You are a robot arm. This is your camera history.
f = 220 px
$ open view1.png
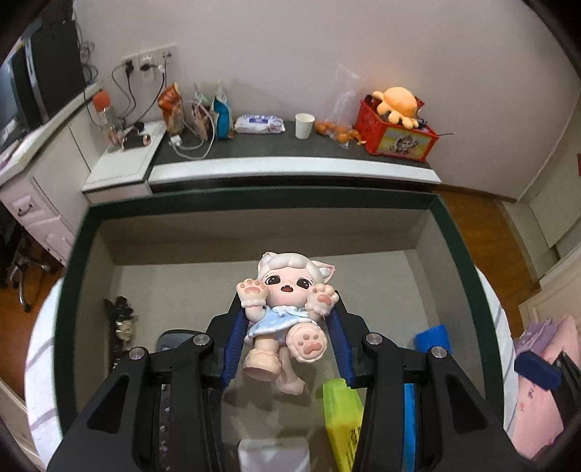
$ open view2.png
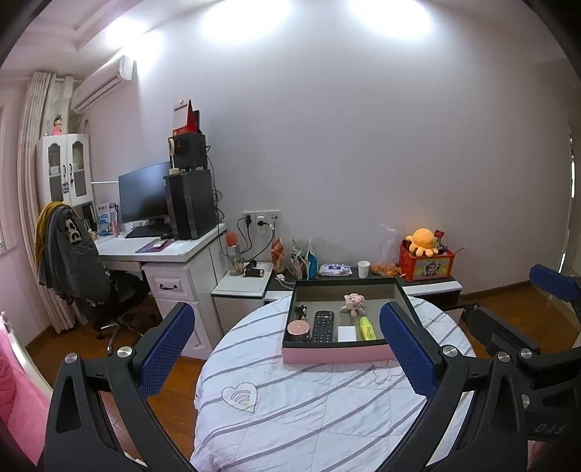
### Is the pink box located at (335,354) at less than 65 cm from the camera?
yep

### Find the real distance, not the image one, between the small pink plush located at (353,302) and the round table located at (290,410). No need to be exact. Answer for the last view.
about 28 cm

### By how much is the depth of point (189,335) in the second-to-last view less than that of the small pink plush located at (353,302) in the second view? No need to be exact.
37 cm

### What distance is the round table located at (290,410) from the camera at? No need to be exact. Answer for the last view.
about 28 cm

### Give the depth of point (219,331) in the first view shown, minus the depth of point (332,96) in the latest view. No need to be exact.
-103 cm

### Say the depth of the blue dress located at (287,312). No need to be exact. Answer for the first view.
about 9 cm

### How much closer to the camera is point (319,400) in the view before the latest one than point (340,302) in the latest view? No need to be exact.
45 cm

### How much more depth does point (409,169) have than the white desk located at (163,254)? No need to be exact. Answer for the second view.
about 22 cm

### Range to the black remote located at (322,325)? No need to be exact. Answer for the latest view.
about 46 cm

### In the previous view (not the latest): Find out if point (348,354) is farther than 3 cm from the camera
yep

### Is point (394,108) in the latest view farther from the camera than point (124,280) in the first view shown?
yep

